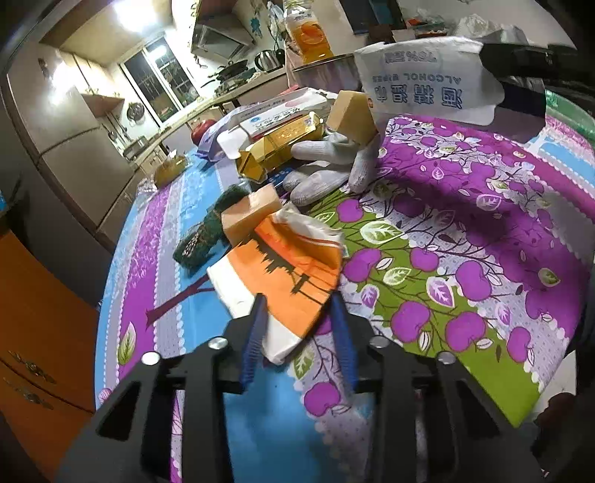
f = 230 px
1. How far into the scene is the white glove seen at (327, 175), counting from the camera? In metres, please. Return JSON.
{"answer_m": 0.187}
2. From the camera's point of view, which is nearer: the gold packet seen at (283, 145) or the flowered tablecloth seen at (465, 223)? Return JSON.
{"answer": "flowered tablecloth"}
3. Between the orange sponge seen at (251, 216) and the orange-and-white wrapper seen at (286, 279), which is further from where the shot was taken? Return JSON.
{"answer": "orange sponge"}
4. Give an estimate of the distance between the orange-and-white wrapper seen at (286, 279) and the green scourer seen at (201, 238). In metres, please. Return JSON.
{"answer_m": 0.099}
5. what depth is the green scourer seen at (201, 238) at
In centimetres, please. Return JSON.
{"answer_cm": 18.5}
